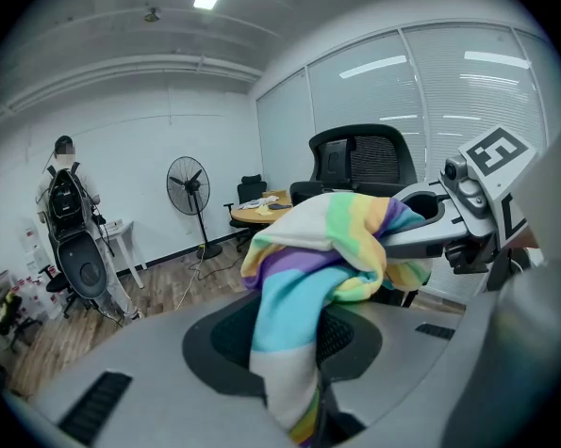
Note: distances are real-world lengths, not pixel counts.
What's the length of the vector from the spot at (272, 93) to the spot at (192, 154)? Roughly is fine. about 1.5 m
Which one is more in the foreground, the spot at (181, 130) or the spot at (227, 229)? the spot at (181, 130)
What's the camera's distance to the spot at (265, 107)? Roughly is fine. about 1.9 m
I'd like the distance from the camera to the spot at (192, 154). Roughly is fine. about 1.8 m
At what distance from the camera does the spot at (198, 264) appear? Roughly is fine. about 1.8 m
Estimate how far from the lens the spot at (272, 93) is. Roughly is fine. about 1.7 m
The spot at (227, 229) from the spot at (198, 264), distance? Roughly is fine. about 0.8 m
